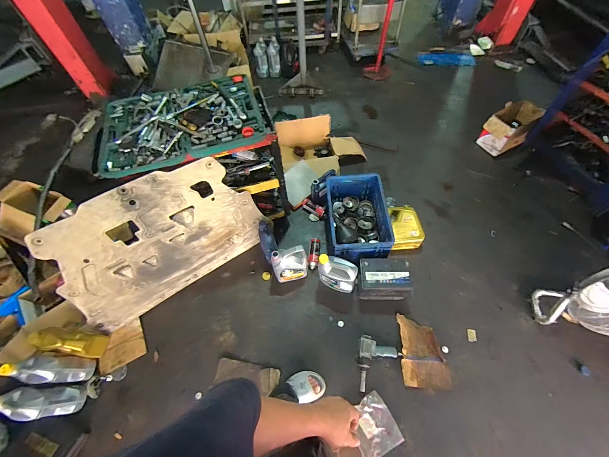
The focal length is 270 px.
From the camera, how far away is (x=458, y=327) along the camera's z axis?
147.1 centimetres

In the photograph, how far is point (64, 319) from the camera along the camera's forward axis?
1450 millimetres

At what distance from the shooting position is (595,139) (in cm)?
180.2

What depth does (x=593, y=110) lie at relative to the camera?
1.782 m

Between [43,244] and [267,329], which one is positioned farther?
[267,329]

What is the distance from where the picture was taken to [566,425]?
1.254m

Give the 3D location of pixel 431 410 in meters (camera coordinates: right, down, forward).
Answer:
(0.597, 0.856, 1.287)

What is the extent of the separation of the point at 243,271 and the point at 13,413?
1151 mm

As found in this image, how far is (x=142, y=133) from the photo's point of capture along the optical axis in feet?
3.669

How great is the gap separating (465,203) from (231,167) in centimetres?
172.3

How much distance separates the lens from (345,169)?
199.5 centimetres

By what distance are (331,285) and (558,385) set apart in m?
1.182

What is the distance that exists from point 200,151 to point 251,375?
1.077m

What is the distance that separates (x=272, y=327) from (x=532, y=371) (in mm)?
1317

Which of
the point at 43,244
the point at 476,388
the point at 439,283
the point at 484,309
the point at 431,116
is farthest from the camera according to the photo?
the point at 431,116

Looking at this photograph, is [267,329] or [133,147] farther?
[267,329]

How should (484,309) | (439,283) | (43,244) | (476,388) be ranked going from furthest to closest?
1. (439,283)
2. (484,309)
3. (476,388)
4. (43,244)

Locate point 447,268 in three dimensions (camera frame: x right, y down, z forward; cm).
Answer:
(86.6, 24.2, 165.7)

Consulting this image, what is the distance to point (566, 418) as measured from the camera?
1273 mm

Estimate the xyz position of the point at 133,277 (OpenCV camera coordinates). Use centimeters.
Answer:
(-83.0, 24.0, 133.1)

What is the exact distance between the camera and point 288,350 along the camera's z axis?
4.682ft

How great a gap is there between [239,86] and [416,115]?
1.761 m

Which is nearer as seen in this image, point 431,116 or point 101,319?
point 101,319
